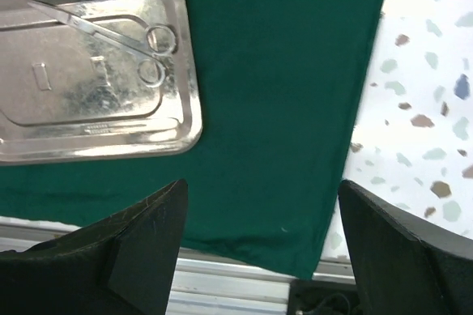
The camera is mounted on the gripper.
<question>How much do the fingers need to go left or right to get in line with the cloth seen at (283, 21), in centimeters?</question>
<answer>right 1.7 centimetres</answer>
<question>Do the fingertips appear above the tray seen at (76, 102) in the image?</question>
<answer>no</answer>
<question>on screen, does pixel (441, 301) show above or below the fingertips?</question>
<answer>below</answer>
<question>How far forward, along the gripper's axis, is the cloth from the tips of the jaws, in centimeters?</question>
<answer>about 17.7 centimetres</answer>
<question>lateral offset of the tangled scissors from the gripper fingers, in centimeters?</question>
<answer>left 11.0 centimetres</answer>
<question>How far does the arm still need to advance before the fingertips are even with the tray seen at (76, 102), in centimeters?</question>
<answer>about 14.8 centimetres</answer>
